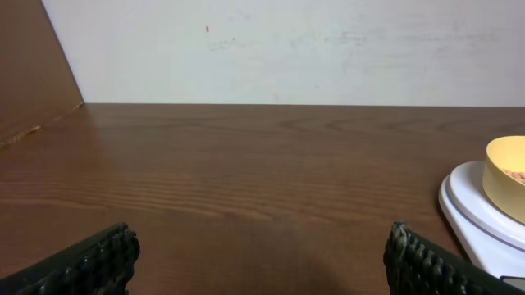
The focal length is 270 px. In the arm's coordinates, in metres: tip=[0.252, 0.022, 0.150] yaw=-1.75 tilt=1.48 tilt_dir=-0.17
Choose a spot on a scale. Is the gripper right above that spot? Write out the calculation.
Scale: pixel (489, 233)
Spot straight below the gripper: below the image
Offset right in the image ≈ 0.211 m
Offset up in the image ≈ 0.111 m
Image right, in the arm's axes = (cos(yaw), sin(yaw)) = (cos(-1.75), sin(-1.75)) = (-0.178, -0.984)
Image up, in the arm's axes = (-sin(yaw), cos(yaw)) = (0.984, -0.178)
Move = offset right · image right + offset up · image up = 0.211 · (-0.178, -0.984) + 0.111 · (0.984, -0.178) = (0.072, -0.227) m
Goal = tip + move = (0.252, 0.022) + (0.072, -0.227) = (0.324, -0.205) m
Length of the move = √(0.072² + (-0.227)²) = 0.238 m
Lined up (within 0.02 m)? 0.238 ≥ 0.02, so no
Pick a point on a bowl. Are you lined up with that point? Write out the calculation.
Bowl: pixel (504, 188)
Spot straight below the gripper: below the image
Offset right in the image ≈ 0.220 m
Offset up in the image ≈ 0.128 m
Image right, in the arm's axes = (cos(yaw), sin(yaw)) = (cos(-1.75), sin(-1.75)) = (-0.178, -0.984)
Image up, in the arm's axes = (-sin(yaw), cos(yaw)) = (0.984, -0.178)
Move = offset right · image right + offset up · image up = 0.220 · (-0.178, -0.984) + 0.128 · (0.984, -0.178) = (0.087, -0.239) m
Goal = tip + move = (0.252, 0.022) + (0.087, -0.239) = (0.339, -0.217) m
Length of the move = √(0.087² + (-0.239)²) = 0.254 m
Lined up (within 0.02 m)? 0.254 ≥ 0.02, so no
